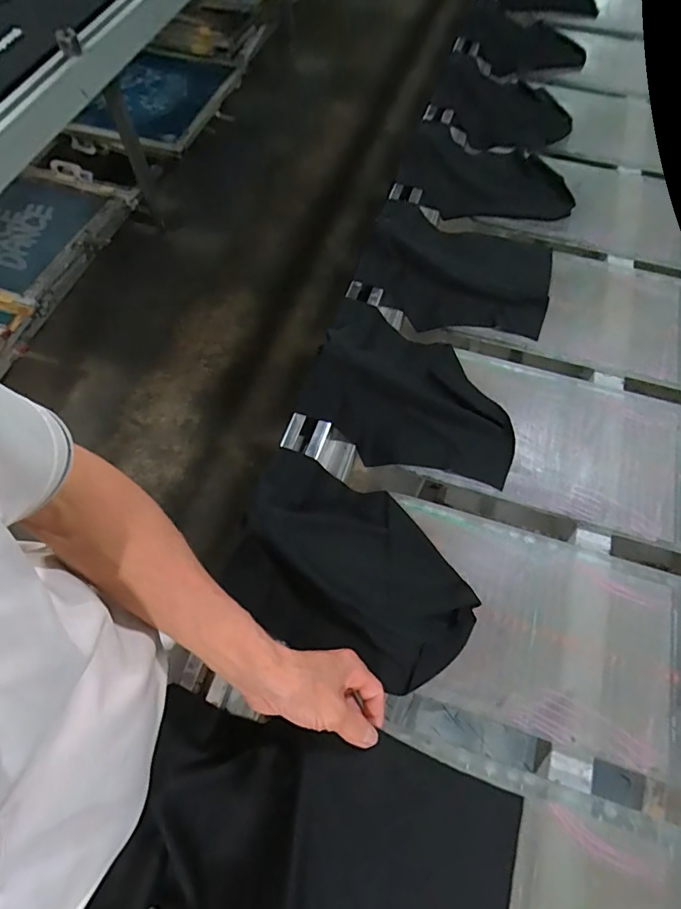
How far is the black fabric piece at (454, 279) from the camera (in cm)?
64.7
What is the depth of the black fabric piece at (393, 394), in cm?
57.0
